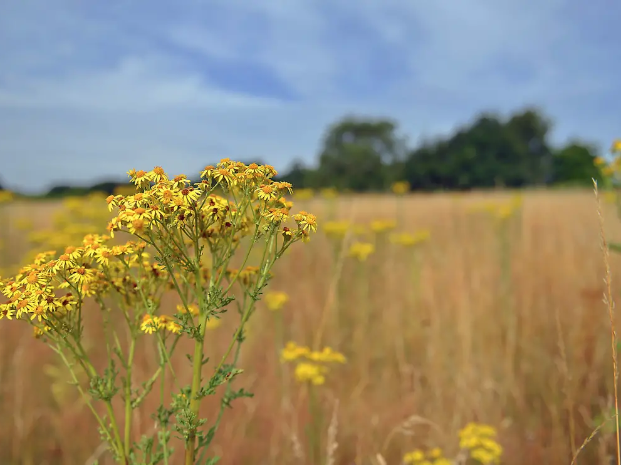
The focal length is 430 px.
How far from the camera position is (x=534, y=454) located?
2.30 metres

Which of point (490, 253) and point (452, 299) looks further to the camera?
point (490, 253)

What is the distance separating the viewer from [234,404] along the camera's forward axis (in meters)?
2.84

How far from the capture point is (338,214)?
22.2 feet

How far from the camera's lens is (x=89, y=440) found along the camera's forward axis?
245 cm

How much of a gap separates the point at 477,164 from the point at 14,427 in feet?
159

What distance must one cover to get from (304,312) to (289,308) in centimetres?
28

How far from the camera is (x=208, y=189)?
973mm

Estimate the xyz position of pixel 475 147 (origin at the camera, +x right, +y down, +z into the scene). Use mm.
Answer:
(18113, -9333, 46894)

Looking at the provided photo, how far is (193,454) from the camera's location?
0.89 m

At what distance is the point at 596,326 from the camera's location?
334 cm

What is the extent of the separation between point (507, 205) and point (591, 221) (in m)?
1.71

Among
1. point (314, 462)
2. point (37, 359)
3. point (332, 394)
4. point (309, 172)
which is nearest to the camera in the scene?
point (314, 462)

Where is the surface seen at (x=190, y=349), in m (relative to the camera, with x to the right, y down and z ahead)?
(-0.96, 0.93, 3.40)

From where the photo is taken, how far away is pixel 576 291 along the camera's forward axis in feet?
12.8

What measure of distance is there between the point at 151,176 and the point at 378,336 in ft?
9.47

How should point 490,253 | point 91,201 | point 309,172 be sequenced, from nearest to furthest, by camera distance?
point 490,253, point 91,201, point 309,172

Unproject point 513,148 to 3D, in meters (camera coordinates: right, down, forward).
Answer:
(21.84, -9.10, 46.12)

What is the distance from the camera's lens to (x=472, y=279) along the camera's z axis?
12.9 ft

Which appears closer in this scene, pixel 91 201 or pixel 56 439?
pixel 56 439

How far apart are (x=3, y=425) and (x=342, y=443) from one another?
1.98 m

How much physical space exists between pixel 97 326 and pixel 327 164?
161 feet

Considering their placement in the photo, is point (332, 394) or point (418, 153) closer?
point (332, 394)
